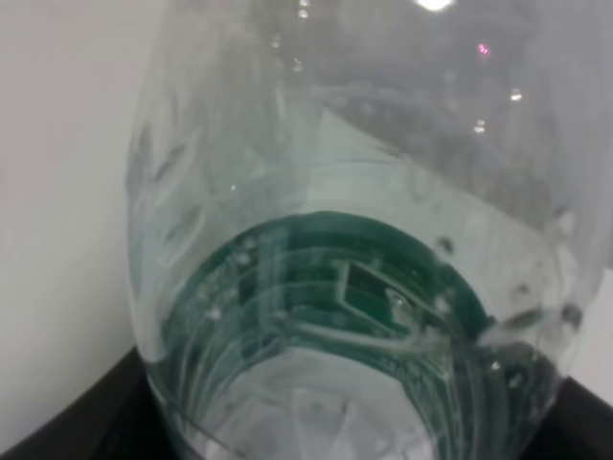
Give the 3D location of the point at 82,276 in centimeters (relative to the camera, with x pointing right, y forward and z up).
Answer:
(-10.5, 27.6, -2.0)

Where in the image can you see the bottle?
(363, 240)

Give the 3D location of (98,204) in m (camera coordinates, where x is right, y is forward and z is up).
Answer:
(-0.108, 0.305, 0.015)

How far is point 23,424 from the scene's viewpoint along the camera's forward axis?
227 mm

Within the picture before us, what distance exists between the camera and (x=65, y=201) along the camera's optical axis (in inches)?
11.85

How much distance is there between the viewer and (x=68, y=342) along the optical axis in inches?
9.95

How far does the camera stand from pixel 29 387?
23.7 cm

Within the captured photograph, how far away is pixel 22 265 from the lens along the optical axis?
0.903ft

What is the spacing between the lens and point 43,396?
0.235m

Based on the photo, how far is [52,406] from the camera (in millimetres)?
232

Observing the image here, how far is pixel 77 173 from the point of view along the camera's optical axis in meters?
0.311
